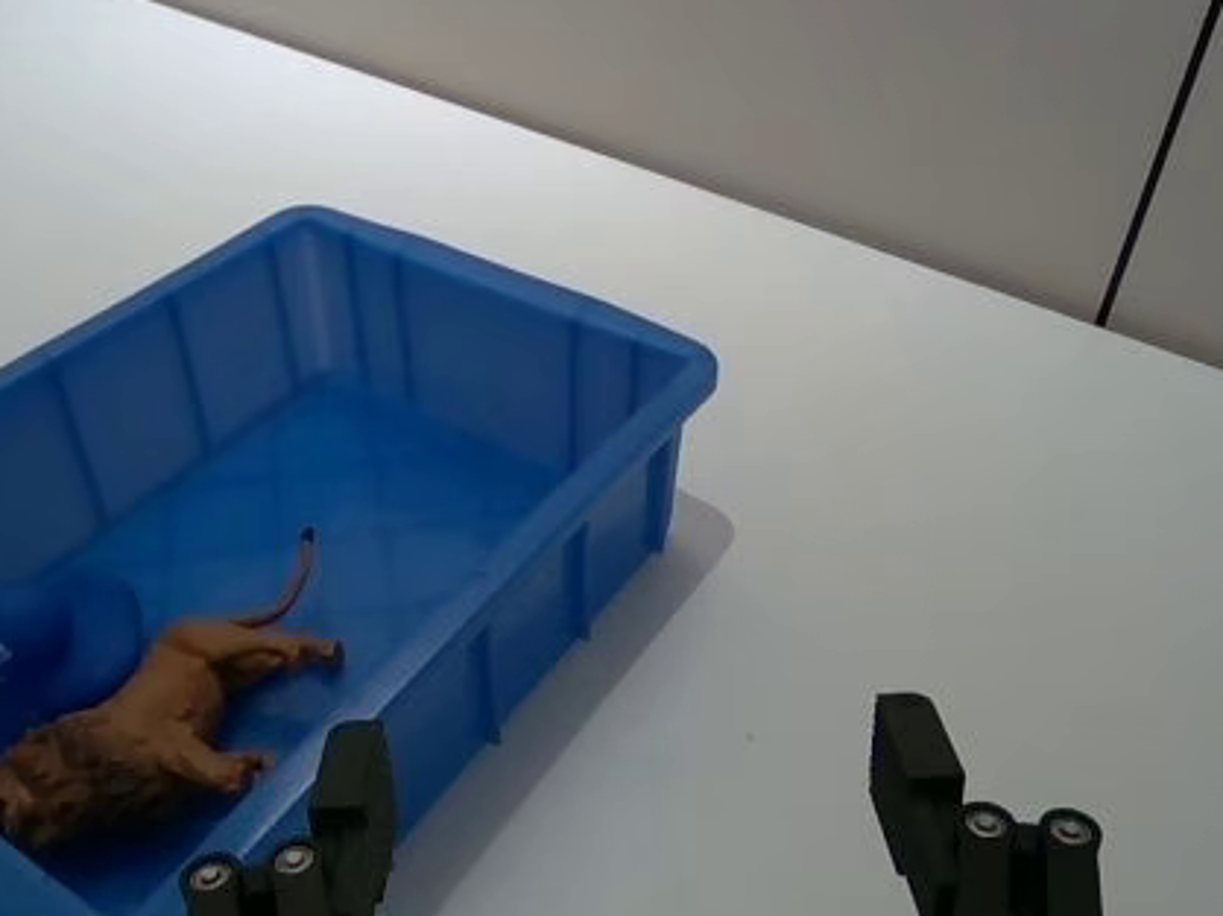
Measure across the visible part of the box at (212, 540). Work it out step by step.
Physical span ≈ 18.1 cm
Edge pixels: (25, 355), (454, 779)
Apparent span = √((454 − 25)² + (779 − 355)²) = 603 px
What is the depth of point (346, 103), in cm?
66.9
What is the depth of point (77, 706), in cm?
32.4
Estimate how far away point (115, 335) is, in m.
0.367
